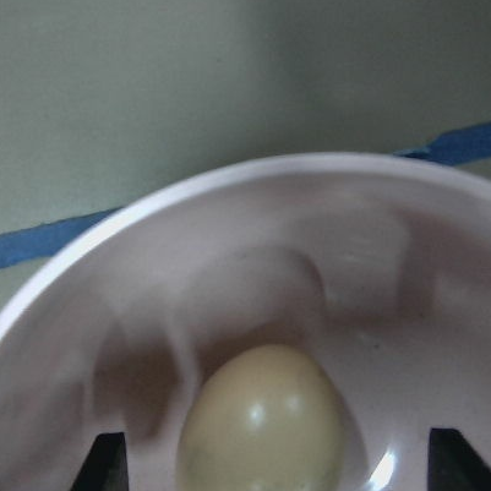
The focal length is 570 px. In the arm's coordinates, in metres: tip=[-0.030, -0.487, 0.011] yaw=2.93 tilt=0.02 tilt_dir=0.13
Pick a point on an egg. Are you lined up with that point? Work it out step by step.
Egg: pixel (260, 446)
Going straight down, the gripper lands at: (273, 452)
Gap right in the picture ≈ -0.004 m
Gap up in the picture ≈ 0.011 m
Picture right, in the arm's axes = (cos(yaw), sin(yaw)) = (cos(2.93), sin(2.93)) = (-0.978, 0.210)
Picture up, in the arm's axes = (-sin(yaw), cos(yaw)) = (-0.210, -0.978)
Move = gap right × picture right + gap up × picture up = -0.004 × (-0.978, 0.210) + 0.011 × (-0.210, -0.978) = (0.002, -0.012) m
New position = tip + move = (-0.030, -0.487) + (0.002, -0.012) = (-0.028, -0.499) m
Length of the move = √(0.002² + (-0.012)²) = 0.012 m
Lined up (within 0.02 m)? 0.012 < 0.02, so yes
